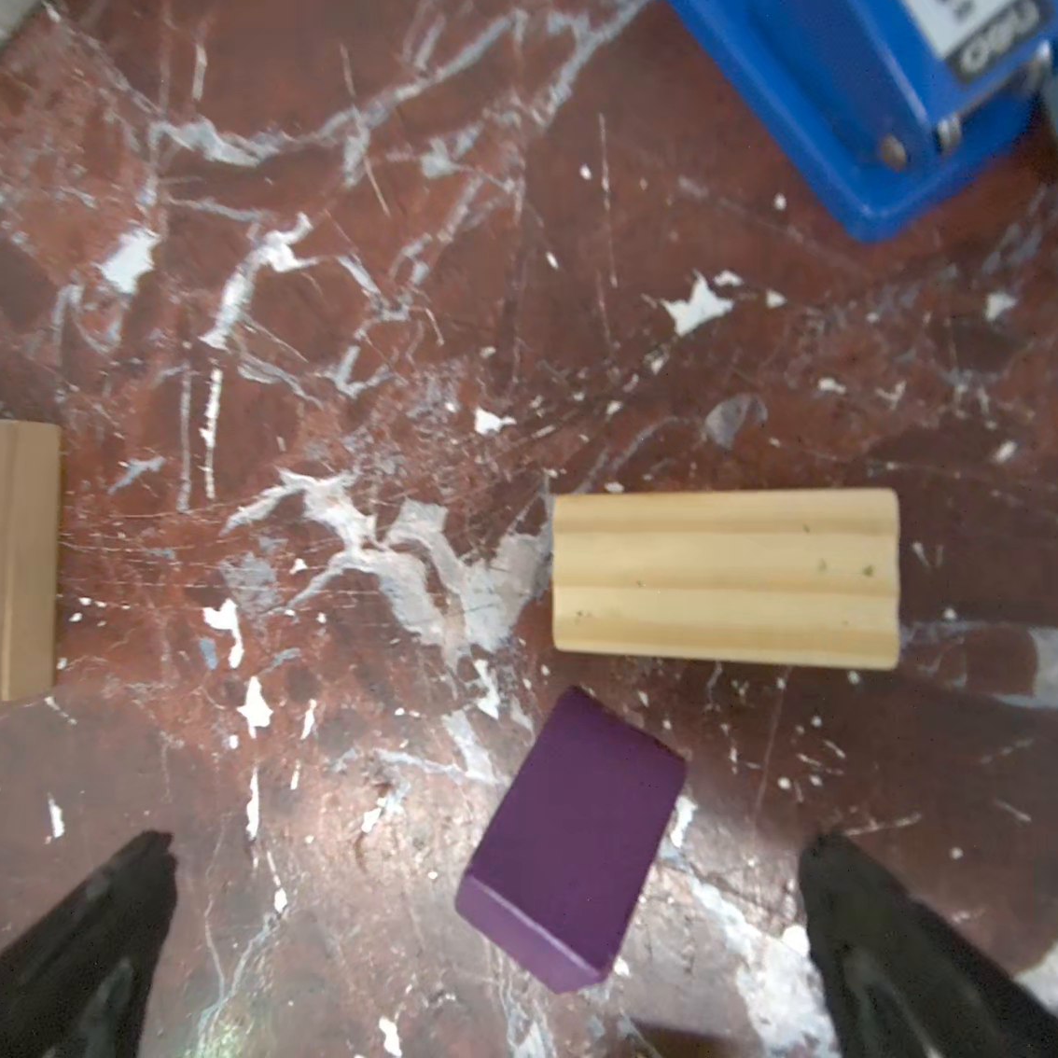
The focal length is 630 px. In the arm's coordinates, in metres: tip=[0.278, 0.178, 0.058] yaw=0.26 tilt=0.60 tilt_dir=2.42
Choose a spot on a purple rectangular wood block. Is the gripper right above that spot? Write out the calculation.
Purple rectangular wood block: pixel (572, 835)
Going straight down, the gripper lands at: (532, 776)
Error right in the picture ≈ 0.008 m
Error up in the picture ≈ -0.008 m
Picture right, in the arm's axes = (cos(yaw), sin(yaw)) = (cos(0.26), sin(0.26)) = (0.966, 0.257)
Picture up, in the arm's axes = (-sin(yaw), cos(yaw)) = (-0.257, 0.966)
Move = error right × picture right + error up × picture up = 0.008 × (0.966, 0.257) + (-0.008) × (-0.257, 0.966) = (0.010, -0.006) m
Goal = tip + move = (0.278, 0.178) + (0.010, -0.006) = (0.288, 0.172) m
Length of the move = √(0.010² + (-0.006)²) = 0.012 m
Lined up (within 0.02 m)? 0.012 < 0.02, so yes
